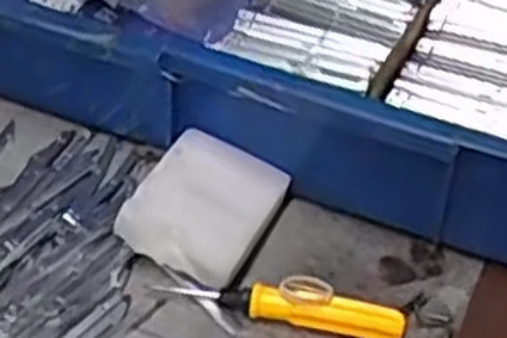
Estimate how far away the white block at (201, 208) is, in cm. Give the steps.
Edges: (234, 146), (168, 268)
Physical span ≈ 6.9 cm
Apparent span = √((234 - 168)² + (268 - 146)²) = 139 px
Focal length ≈ 990 px
Distance from the camera = focal length × physical span / apparent span = 990 × 6.9 / 139 = 49.1 cm
